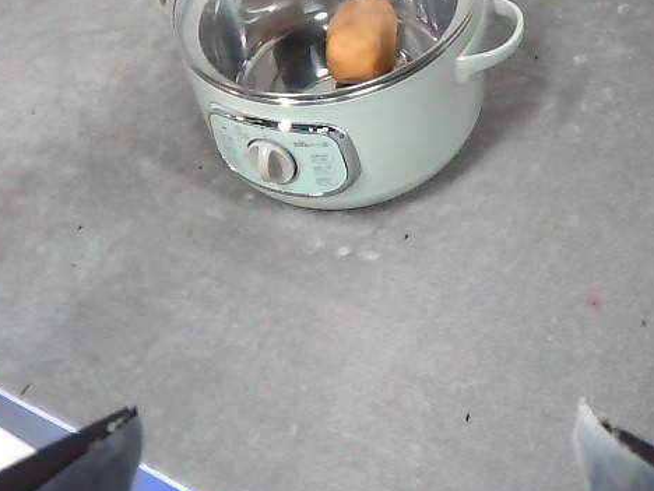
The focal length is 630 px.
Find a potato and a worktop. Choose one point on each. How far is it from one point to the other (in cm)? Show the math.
Potato: pixel (361, 37), depth ≈ 50.9 cm
Worktop: pixel (500, 321), depth ≈ 47.8 cm
Offset across the image ≈ 25.1 cm
Depth offset = 50.9 − 47.8 = 3.1 cm
Total distance = √(offset across the image² + depth offset²) = √(25.1² + 3.1²) = 25.3 cm
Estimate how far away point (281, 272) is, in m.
0.524
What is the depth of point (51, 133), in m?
0.641
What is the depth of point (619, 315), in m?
0.468
